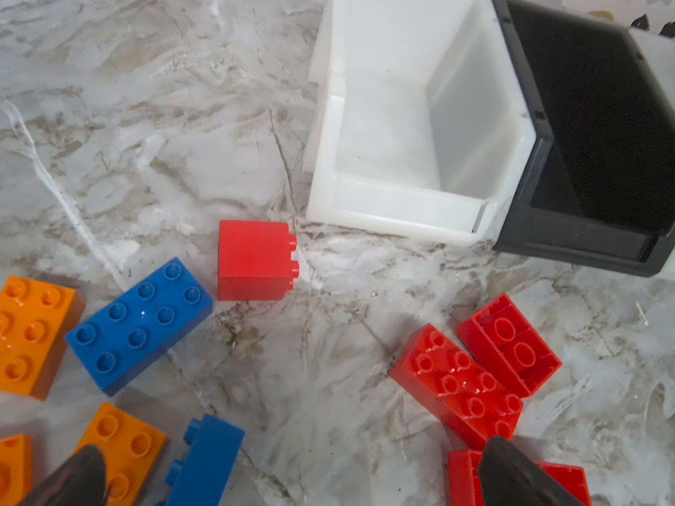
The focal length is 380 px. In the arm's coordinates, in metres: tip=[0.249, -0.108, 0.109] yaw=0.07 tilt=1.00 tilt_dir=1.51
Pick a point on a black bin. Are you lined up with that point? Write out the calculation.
Black bin: pixel (617, 173)
Spot straight below the gripper: (242, 478)
Offset right in the picture ≈ 0.262 m
Offset up in the picture ≈ 0.183 m
Picture right, in the arm's axes = (cos(yaw), sin(yaw)) = (cos(0.07), sin(0.07)) = (0.998, 0.070)
Picture up, in the arm's axes = (-sin(yaw), cos(yaw)) = (-0.070, 0.998)
Move = offset right · picture right + offset up · picture up = 0.262 · (0.998, 0.070) + 0.183 · (-0.070, 0.998) = (0.249, 0.201) m
Goal = tip + move = (0.249, -0.108) + (0.249, 0.201) = (0.498, 0.093) m
Distance to move = √(0.249² + 0.201²) = 0.320 m
Lined up (within 0.02 m)? 0.320 ≥ 0.02, so no
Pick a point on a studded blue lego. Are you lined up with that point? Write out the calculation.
Studded blue lego: pixel (141, 324)
Spot straight below the gripper: (242, 478)
Offset right in the picture ≈ -0.055 m
Offset up in the picture ≈ 0.062 m
Picture right, in the arm's axes = (cos(yaw), sin(yaw)) = (cos(0.07), sin(0.07)) = (0.998, 0.070)
Picture up, in the arm's axes = (-sin(yaw), cos(yaw)) = (-0.070, 0.998)
Move = offset right · picture right + offset up · picture up = -0.055 · (0.998, 0.070) + 0.062 · (-0.070, 0.998) = (-0.059, 0.058) m
Goal = tip + move = (0.249, -0.108) + (-0.059, 0.058) = (0.190, -0.050) m
Distance to move = √((-0.059)² + 0.058²) = 0.083 m
Lined up (within 0.02 m)? 0.083 ≥ 0.02, so no
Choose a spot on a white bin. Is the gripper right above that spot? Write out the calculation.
White bin: pixel (421, 135)
Spot straight below the gripper: (242, 478)
Offset right in the picture ≈ 0.132 m
Offset up in the picture ≈ 0.228 m
Picture right, in the arm's axes = (cos(yaw), sin(yaw)) = (cos(0.07), sin(0.07)) = (0.998, 0.070)
Picture up, in the arm's axes = (-sin(yaw), cos(yaw)) = (-0.070, 0.998)
Move = offset right · picture right + offset up · picture up = 0.132 · (0.998, 0.070) + 0.228 · (-0.070, 0.998) = (0.116, 0.237) m
Goal = tip + move = (0.249, -0.108) + (0.116, 0.237) = (0.365, 0.129) m
Distance to move = √(0.116² + 0.237²) = 0.264 m
Lined up (within 0.02 m)? 0.264 ≥ 0.02, so no
